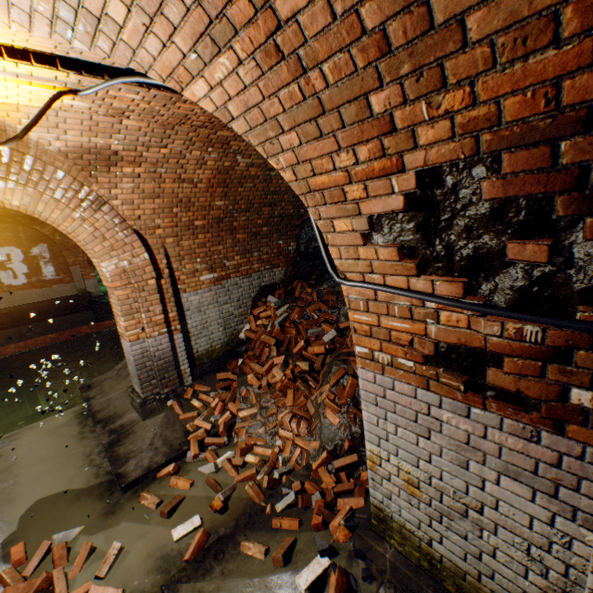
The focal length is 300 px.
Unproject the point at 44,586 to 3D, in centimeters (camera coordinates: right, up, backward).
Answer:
(-260, -300, -306)

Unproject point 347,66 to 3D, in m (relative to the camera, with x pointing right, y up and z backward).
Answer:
(0.21, 0.95, -1.23)

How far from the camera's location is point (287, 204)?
22.8 ft

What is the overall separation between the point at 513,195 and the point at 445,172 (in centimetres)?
28

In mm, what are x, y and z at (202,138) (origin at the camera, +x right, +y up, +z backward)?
(-1385, 2327, -4367)

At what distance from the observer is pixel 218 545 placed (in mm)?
3193

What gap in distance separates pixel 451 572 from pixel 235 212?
5.94 m

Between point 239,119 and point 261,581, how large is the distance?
12.6 feet

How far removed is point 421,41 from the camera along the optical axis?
1038mm

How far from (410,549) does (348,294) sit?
2091mm

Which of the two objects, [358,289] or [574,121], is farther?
[358,289]

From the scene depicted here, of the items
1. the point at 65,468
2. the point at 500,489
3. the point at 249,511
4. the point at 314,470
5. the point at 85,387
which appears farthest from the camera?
the point at 85,387

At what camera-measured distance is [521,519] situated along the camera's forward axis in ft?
5.36

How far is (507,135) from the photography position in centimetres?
108

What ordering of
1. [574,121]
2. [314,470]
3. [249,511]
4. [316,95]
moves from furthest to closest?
[314,470]
[249,511]
[316,95]
[574,121]

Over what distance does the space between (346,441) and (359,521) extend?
1019mm

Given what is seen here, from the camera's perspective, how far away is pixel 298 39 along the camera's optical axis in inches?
48.9

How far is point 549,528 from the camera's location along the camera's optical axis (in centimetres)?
154

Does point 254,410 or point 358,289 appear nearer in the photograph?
point 358,289

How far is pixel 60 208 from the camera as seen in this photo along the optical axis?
4.37m

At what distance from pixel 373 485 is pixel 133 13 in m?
3.44

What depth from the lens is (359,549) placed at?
2.62 m

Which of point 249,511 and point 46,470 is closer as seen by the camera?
point 249,511
